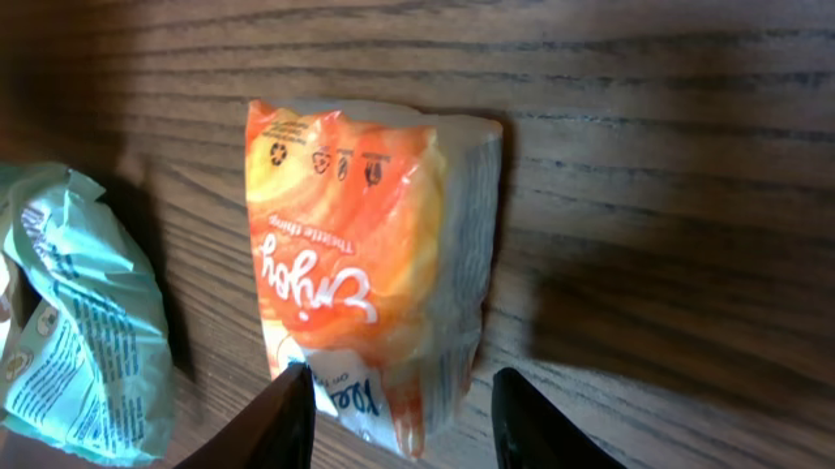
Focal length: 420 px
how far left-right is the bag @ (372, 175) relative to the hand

Left by 0.007 metres

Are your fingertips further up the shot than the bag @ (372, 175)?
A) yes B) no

B)

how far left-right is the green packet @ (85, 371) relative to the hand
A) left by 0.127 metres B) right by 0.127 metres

A)

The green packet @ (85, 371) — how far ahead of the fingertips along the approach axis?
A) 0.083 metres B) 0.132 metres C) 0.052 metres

C)

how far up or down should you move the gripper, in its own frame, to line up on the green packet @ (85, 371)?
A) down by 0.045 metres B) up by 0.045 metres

A)

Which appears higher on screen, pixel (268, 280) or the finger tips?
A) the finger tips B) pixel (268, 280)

B)

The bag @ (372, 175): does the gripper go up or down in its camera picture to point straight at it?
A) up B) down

A)

